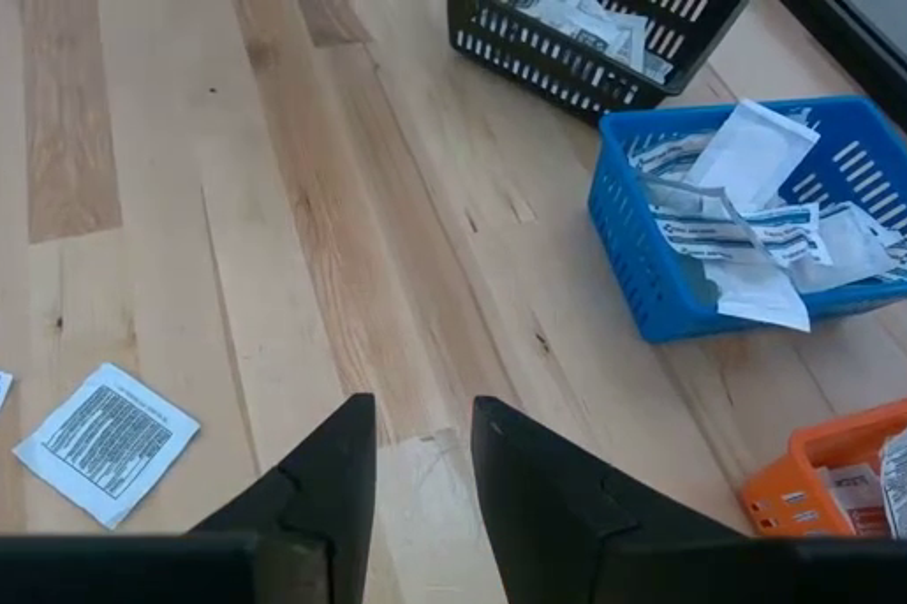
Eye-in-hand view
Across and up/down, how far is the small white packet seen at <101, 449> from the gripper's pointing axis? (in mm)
Left: 122 millimeters, then down: 77 millimeters.

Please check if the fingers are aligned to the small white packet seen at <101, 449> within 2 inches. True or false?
False

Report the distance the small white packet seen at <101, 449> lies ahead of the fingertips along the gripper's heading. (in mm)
Roughly 104 millimeters.

